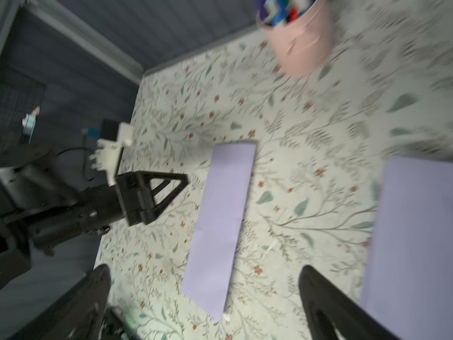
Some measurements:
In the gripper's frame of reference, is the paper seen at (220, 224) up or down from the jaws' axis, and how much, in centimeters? It's 18.6cm down in the gripper's frame.
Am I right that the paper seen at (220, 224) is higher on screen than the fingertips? Yes.
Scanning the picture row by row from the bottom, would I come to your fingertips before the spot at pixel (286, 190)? Yes.
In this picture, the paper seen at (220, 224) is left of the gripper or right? I'm going with right.
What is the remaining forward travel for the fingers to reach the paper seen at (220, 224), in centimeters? Close to 24.1cm.
